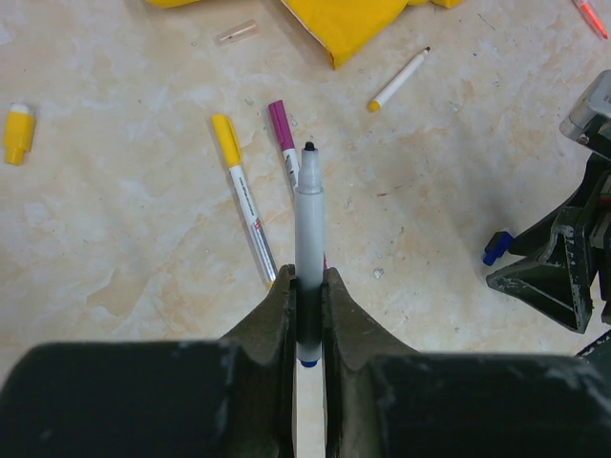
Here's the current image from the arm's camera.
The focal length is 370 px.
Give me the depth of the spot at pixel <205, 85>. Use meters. 0.293
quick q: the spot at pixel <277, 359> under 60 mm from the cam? nope
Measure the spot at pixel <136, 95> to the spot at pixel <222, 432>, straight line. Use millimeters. 298
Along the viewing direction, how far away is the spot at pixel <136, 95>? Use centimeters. 28.0
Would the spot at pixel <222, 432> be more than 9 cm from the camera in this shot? nope
